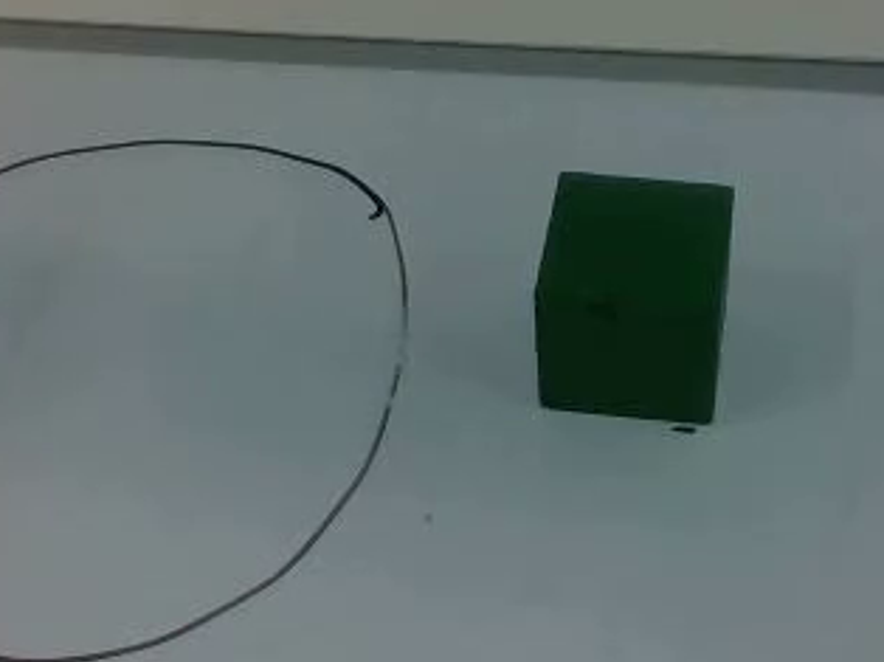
Would the green cube at (637, 300) go between two walls 3 cm apart? (yes/no)
No.

What's the camera's distance to the green cube at (637, 300)? Tell me briefly.
The camera is 45.1 cm from the green cube at (637, 300).

